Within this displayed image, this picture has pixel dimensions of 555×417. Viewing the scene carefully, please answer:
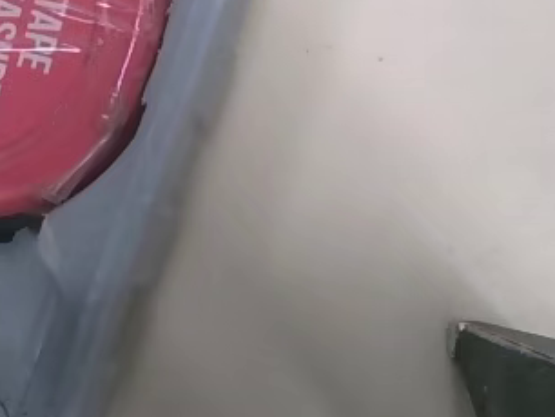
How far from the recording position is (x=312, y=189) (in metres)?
0.110

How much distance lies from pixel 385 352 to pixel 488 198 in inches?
1.03

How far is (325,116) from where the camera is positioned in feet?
0.363

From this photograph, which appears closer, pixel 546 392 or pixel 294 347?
pixel 546 392

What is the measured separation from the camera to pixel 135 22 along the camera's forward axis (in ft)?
0.301

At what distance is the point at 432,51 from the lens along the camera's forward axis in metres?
0.110

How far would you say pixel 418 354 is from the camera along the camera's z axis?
105mm

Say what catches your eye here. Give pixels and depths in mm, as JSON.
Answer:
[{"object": "tape measure", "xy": [4, 53], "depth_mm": 92}]

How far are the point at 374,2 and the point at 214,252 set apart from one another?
44 millimetres

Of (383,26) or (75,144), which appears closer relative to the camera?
(75,144)

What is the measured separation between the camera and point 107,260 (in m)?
0.090

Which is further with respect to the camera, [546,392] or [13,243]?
[13,243]

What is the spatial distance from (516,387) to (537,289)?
0.069ft

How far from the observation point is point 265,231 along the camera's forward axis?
0.362 feet

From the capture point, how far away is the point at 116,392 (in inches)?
4.34

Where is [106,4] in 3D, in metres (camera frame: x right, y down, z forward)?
(-0.022, -0.027, 0.093)

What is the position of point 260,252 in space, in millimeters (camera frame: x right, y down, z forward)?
(-3, 7, 110)
